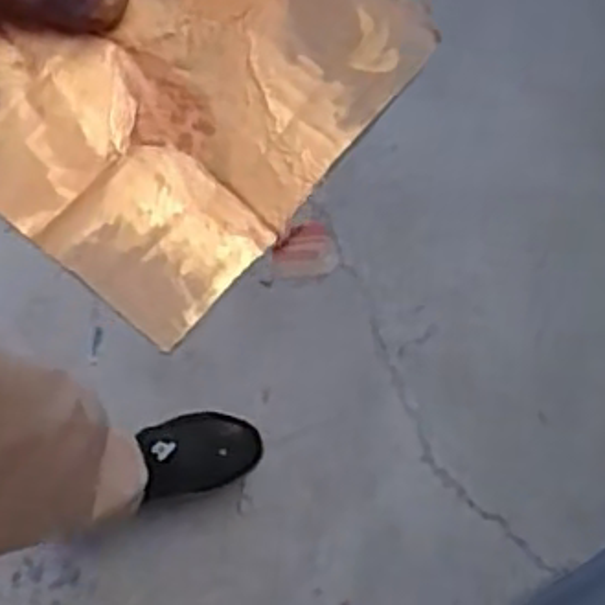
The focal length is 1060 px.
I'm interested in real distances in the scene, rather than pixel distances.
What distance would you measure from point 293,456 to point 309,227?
11.13 inches

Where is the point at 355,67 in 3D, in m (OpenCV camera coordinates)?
(0.019, -0.085, 0.379)

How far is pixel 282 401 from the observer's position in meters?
1.234

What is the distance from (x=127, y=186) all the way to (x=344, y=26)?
0.098 metres

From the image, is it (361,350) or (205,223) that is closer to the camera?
(205,223)

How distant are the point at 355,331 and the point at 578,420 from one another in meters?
0.276

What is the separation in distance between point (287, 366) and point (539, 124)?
0.466 metres

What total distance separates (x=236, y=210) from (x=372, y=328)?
2.944ft

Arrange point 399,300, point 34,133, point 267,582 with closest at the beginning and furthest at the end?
point 34,133 < point 267,582 < point 399,300

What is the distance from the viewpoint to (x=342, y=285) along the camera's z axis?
1284 millimetres

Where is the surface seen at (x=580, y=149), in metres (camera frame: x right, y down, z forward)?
(0.361, -0.198, 1.351)

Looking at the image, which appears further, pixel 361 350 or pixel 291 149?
pixel 361 350

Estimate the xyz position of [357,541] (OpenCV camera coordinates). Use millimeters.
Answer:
(60, 256, 1168)

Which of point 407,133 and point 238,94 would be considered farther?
point 407,133

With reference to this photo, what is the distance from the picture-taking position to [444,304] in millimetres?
1280

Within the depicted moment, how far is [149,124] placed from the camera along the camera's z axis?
0.377 metres

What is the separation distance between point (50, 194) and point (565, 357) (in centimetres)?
98.3

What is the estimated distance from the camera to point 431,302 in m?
1.281

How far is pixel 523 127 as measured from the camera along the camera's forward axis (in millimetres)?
1364

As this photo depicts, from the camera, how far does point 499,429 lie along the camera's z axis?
121.3cm

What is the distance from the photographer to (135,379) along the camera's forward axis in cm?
122.9

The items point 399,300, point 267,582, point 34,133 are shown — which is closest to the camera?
point 34,133

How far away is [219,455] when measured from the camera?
114.9 centimetres
